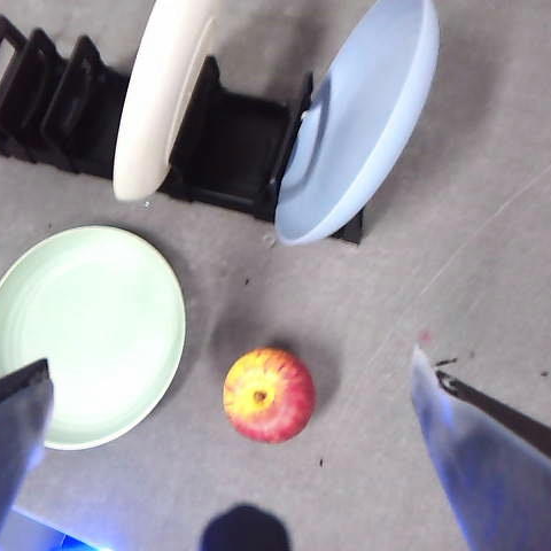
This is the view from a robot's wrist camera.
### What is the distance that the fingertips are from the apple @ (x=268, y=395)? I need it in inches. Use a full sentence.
The apple @ (x=268, y=395) lies roughly 10.0 inches from the fingertips.

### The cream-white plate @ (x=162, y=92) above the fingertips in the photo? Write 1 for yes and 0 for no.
1.

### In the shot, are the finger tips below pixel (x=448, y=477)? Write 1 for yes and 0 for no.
0.

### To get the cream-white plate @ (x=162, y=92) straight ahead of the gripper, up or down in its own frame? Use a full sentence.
To aim directly at the cream-white plate @ (x=162, y=92), the end effector must shift, in its own frame, up.

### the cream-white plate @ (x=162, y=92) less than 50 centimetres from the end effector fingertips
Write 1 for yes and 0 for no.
1

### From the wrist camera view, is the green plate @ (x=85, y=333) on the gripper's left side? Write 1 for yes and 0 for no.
1

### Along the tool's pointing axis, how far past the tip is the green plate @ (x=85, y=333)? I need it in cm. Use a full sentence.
The remaining forward travel before the fingers are even with the green plate @ (x=85, y=333) is 31.8 centimetres.

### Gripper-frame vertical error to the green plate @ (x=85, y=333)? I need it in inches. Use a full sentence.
For the arm to point straight at the green plate @ (x=85, y=333), its up/down shift in the tool frame is 6.1 inches down.

